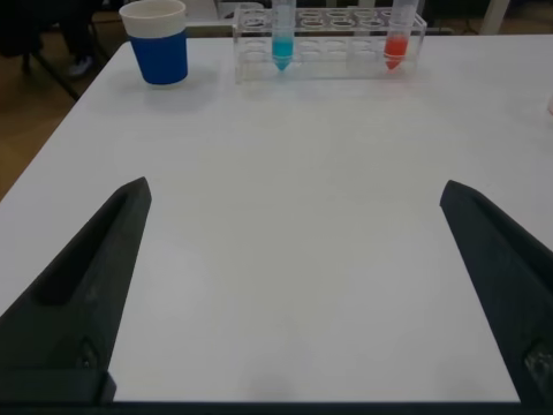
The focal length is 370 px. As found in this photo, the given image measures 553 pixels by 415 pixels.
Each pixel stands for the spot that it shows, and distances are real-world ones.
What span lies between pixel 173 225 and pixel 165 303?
0.243 feet

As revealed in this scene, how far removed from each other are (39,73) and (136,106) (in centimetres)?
223.3

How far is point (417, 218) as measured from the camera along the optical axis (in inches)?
12.25

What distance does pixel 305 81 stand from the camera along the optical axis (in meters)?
0.492

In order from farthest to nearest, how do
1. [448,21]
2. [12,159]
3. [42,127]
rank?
[448,21] > [42,127] > [12,159]

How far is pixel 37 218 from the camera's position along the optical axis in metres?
0.307

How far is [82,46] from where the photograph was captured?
2.087m

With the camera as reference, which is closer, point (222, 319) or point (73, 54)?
point (222, 319)

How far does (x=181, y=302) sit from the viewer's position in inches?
9.85

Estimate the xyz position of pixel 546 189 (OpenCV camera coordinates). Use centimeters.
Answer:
(24.4, -1.6, 33.9)

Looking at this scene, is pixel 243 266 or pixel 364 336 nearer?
pixel 364 336

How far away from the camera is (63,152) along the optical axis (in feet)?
1.220

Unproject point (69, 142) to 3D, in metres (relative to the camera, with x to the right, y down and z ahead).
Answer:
(-0.219, -0.069, 0.386)

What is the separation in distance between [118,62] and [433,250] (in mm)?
493

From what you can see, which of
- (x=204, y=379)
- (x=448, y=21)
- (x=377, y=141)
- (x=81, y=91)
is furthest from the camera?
(x=448, y=21)

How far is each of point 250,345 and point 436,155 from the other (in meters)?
0.268

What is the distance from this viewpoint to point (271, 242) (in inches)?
11.42

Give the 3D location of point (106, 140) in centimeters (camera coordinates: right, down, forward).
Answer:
(-18.1, -7.2, 39.1)

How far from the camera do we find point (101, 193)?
33.0cm

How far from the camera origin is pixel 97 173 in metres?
0.351

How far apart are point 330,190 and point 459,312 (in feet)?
0.466

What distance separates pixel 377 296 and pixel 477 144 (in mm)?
232
